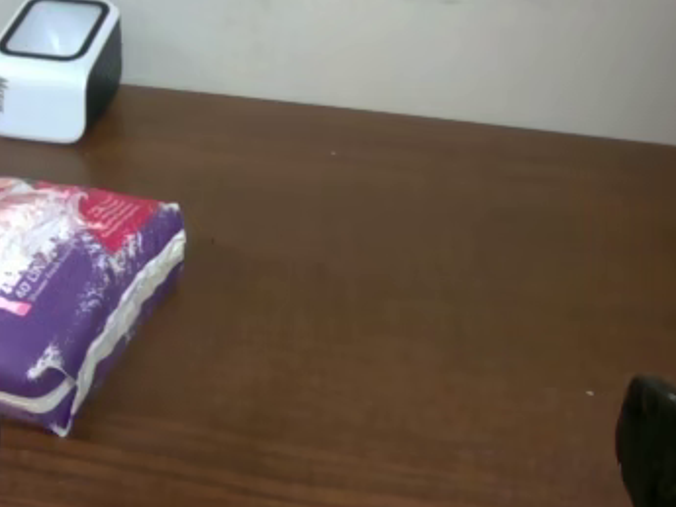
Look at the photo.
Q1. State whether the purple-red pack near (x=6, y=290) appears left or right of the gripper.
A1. Left

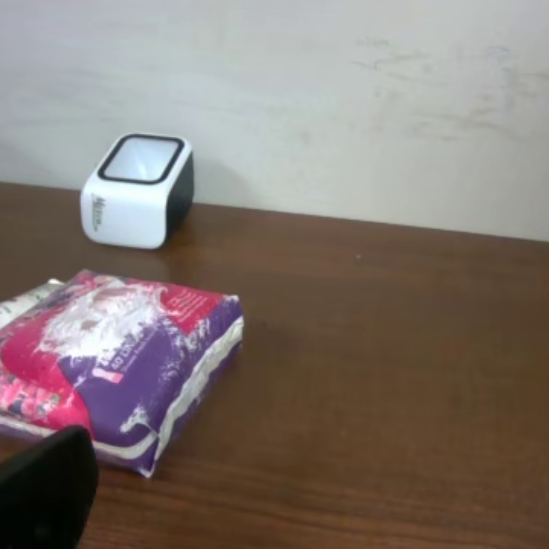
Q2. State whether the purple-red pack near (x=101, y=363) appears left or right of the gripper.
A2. Left

